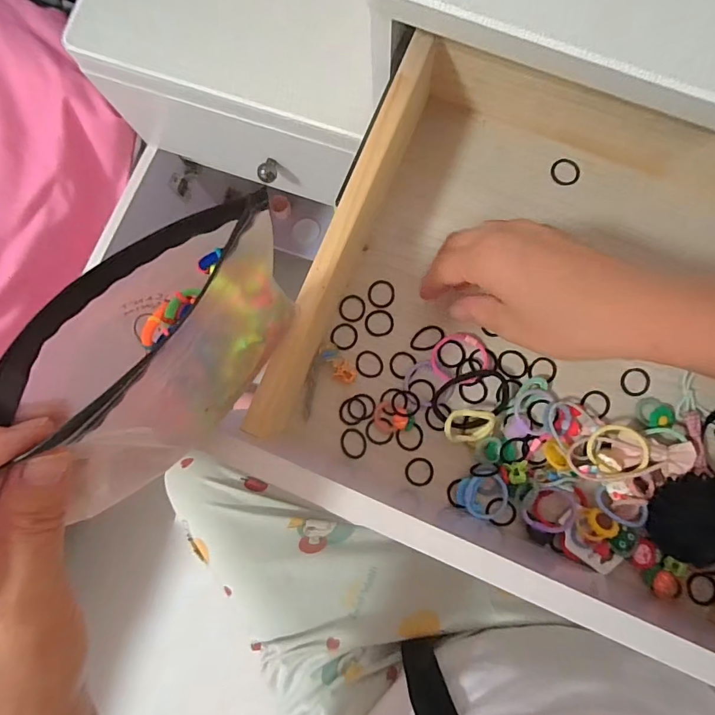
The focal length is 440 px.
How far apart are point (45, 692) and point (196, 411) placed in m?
0.109

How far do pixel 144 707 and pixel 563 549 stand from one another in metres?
0.988

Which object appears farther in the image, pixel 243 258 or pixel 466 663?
pixel 466 663

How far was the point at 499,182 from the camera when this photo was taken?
1.114ft

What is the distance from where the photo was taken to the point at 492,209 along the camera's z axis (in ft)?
1.118

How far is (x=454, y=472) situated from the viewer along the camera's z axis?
0.317 m

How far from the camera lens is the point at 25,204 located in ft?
1.701

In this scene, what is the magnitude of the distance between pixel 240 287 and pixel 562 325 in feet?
0.507

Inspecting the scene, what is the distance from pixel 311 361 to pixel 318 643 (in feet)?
0.959

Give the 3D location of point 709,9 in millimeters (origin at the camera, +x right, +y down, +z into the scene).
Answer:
(360, -356, 446)

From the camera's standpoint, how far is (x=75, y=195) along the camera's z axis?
1.774 feet

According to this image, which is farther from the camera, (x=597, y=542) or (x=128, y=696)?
(x=128, y=696)

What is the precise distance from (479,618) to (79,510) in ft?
1.206

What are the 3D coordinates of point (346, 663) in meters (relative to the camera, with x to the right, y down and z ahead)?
(-0.010, 0.292, 0.416)

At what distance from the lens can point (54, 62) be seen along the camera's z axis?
49.1 centimetres

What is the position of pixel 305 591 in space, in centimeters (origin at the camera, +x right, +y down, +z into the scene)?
(-5.4, 24.0, 44.8)

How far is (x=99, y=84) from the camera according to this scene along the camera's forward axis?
467 mm

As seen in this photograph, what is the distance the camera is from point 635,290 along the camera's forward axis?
0.200m

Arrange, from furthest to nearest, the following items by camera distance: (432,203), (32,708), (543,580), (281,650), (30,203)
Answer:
(30,203)
(281,650)
(432,203)
(543,580)
(32,708)

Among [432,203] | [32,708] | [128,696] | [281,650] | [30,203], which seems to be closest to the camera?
[32,708]

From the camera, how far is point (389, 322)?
0.329m

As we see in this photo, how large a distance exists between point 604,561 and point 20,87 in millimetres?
727

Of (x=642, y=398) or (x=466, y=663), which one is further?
(x=466, y=663)
